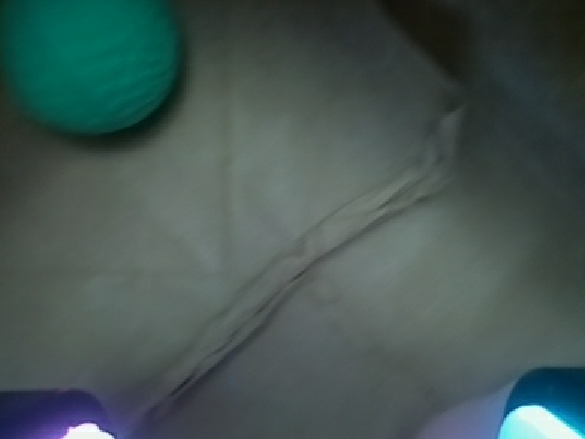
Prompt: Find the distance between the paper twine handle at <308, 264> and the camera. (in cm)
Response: That's 13.0 centimetres.

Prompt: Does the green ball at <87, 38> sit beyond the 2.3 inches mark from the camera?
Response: Yep.

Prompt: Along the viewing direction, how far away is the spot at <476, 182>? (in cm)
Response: Roughly 13.3 centimetres.

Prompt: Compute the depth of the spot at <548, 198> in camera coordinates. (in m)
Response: It's 0.131 metres away.

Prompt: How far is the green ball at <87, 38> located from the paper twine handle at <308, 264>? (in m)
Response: Around 0.074 metres.

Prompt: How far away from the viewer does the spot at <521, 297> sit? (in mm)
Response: 130 millimetres or so.

